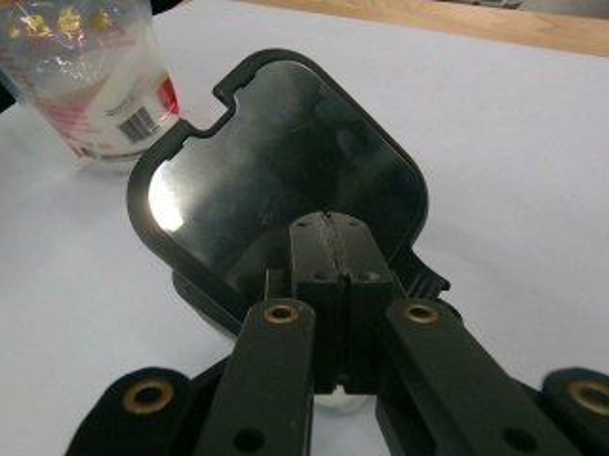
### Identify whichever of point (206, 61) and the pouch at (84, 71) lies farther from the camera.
point (206, 61)

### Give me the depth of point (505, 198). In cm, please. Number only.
23.6

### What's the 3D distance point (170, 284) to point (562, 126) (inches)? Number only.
10.3

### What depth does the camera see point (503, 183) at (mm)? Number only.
242

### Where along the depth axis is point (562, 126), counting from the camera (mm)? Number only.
257

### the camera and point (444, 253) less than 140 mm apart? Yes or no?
No

